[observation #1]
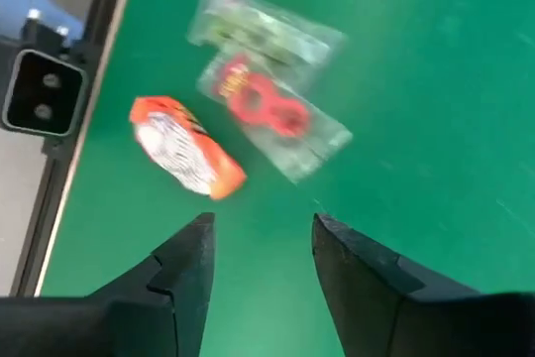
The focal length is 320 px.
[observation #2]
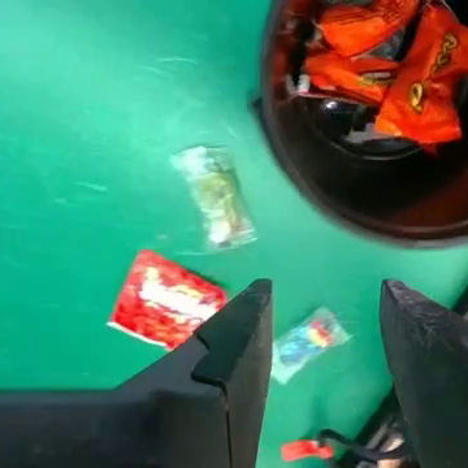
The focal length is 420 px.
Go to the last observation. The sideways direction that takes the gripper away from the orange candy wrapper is left.
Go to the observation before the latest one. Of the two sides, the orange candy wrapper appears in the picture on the left.
